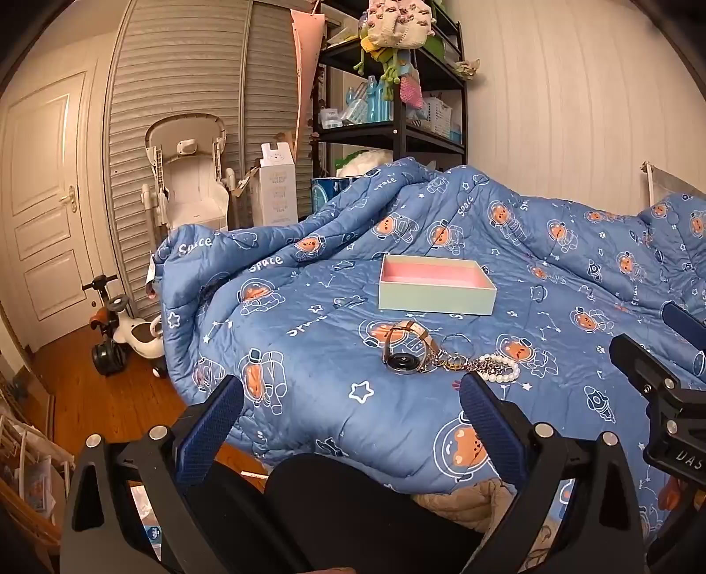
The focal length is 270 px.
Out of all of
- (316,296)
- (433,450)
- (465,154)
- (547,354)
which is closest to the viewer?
(433,450)

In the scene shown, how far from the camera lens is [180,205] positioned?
1200mm

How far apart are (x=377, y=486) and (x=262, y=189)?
808mm

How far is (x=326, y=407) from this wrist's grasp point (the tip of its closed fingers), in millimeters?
161

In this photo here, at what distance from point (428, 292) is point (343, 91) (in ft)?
7.150

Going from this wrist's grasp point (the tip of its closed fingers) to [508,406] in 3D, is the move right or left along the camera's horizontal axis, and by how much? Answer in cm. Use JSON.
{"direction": "right", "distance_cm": 5.5}

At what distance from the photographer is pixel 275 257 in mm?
550

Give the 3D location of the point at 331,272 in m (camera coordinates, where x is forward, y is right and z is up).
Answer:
(0.572, -0.044, 0.053)

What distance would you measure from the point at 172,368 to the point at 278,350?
0.753 feet

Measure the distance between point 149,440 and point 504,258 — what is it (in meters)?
0.754

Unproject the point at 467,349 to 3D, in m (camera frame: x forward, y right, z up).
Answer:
(0.343, 0.157, -0.071)

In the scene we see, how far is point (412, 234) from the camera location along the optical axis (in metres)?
0.653

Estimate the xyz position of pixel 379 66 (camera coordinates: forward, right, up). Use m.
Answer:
(0.841, 0.114, 0.985)

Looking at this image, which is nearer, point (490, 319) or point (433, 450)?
point (433, 450)

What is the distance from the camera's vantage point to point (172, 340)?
388 mm

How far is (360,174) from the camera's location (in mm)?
984

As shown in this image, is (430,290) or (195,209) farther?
(195,209)

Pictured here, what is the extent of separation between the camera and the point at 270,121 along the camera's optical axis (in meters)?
1.526

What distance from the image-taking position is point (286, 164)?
0.761 m

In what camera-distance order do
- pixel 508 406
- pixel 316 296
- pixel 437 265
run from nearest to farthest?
pixel 508 406 < pixel 316 296 < pixel 437 265

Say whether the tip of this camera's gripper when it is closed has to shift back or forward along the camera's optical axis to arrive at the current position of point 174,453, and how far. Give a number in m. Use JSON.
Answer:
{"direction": "back", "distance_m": 0.072}

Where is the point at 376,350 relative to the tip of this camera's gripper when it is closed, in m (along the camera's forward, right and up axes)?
(0.210, 0.031, -0.033)

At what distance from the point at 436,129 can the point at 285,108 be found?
3.732 ft

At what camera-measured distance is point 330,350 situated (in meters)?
0.334

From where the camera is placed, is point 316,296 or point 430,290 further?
point 316,296

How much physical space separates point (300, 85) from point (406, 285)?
932 mm

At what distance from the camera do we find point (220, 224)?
1281 mm
